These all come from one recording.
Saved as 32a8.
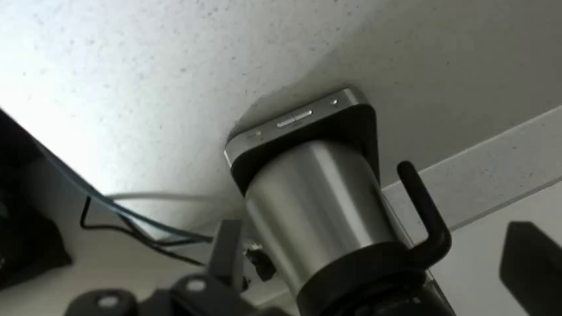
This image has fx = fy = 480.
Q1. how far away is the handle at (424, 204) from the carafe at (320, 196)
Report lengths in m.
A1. 0.108 m

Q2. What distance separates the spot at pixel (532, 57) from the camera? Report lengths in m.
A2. 0.623 m

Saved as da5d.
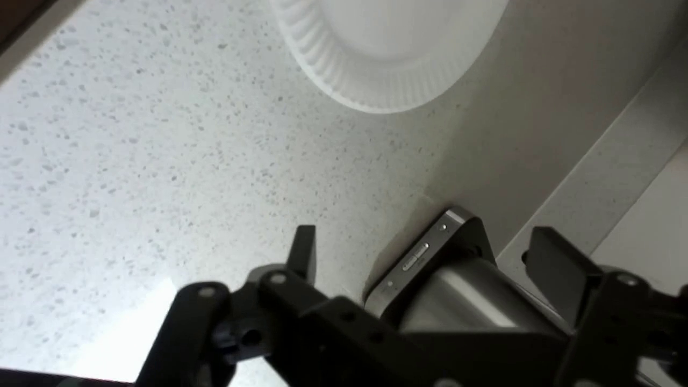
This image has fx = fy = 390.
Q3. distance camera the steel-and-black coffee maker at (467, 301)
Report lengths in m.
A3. 0.417 m

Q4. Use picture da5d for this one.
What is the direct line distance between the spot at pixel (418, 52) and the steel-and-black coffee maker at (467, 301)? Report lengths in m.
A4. 0.259 m

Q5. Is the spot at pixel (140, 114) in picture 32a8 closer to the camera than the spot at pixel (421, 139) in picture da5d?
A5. no

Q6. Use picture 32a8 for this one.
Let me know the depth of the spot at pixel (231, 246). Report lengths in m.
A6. 0.135 m

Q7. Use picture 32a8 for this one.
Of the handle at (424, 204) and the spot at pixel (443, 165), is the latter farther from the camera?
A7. yes

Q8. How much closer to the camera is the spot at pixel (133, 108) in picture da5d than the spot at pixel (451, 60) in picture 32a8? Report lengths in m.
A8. 0.365 m

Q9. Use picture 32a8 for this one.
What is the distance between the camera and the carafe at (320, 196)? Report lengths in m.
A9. 0.486 m

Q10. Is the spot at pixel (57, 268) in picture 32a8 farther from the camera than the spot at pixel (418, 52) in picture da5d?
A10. yes

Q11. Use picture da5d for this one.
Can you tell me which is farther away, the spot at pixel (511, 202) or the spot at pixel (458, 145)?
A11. the spot at pixel (511, 202)

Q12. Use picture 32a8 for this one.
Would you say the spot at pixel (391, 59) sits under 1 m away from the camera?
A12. yes

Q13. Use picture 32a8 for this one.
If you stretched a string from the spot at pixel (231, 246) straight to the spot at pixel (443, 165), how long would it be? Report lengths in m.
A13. 0.655 m

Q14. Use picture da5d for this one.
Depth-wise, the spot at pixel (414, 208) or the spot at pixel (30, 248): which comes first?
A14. the spot at pixel (30, 248)

